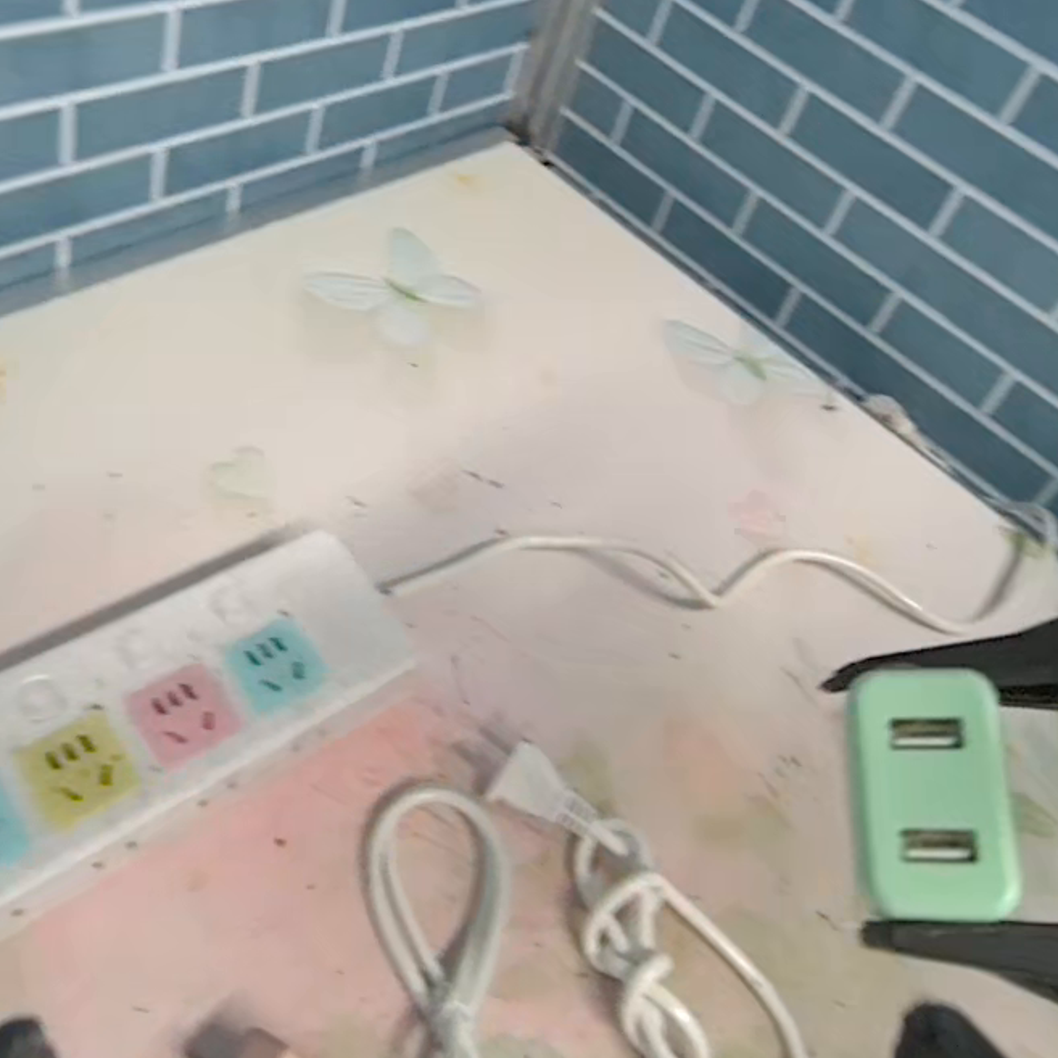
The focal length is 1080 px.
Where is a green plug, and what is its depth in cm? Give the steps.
Position in the image: (933, 814)
Edges: (855, 800), (1006, 791)
Apparent size = sqrt((1006 - 855)^2 + (800 - 791)^2) = 151 px
Real size: about 2.7 cm
Distance from the camera = focal length * real size / apparent size = 1080 * 2.7 / 151 = 19.3 cm
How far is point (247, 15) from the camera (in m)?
0.620
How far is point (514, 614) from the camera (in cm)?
52.4
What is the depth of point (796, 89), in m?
0.754
